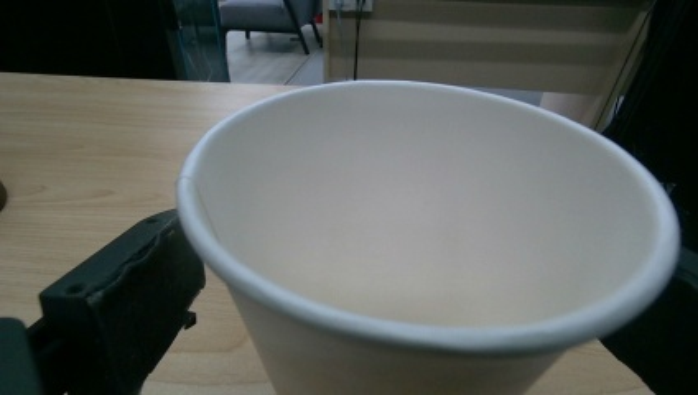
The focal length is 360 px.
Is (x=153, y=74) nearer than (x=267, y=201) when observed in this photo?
No

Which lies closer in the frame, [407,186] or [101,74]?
[407,186]

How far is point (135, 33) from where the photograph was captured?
132.2 cm

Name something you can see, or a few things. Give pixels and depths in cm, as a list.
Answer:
- cup [427, 239]: 10.9 cm

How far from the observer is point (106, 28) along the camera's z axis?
1.266m

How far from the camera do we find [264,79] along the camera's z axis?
2606 millimetres

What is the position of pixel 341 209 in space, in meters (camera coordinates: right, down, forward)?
(-0.002, 0.004, 0.107)

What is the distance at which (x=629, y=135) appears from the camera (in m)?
1.156

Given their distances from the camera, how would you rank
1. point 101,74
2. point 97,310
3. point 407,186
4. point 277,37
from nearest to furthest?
point 97,310 → point 407,186 → point 101,74 → point 277,37

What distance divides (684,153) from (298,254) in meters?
1.411

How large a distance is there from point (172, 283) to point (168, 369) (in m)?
0.101

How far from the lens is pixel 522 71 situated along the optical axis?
1465 millimetres

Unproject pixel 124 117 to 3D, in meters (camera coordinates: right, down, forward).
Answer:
(-0.224, -0.080, 0.356)

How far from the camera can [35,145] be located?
0.304 m

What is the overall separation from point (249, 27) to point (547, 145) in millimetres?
3351

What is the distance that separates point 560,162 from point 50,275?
0.234m

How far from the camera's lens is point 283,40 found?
3.693 m

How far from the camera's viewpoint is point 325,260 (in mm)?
108
